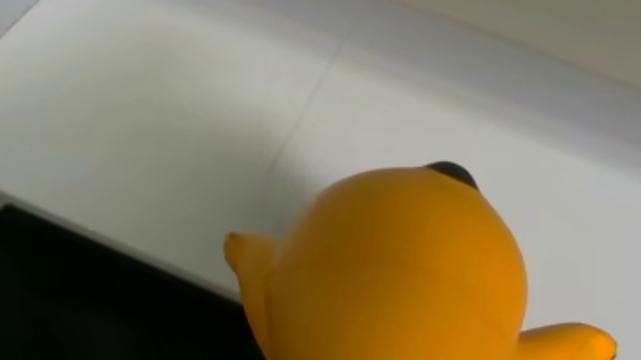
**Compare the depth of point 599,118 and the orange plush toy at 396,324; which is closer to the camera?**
orange plush toy at 396,324

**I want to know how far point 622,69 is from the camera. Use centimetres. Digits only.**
29.3

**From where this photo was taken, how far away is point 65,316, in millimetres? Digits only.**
324

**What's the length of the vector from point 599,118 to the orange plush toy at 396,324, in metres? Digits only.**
0.256

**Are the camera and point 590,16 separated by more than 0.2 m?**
Yes

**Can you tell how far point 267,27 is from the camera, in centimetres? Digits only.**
31.6

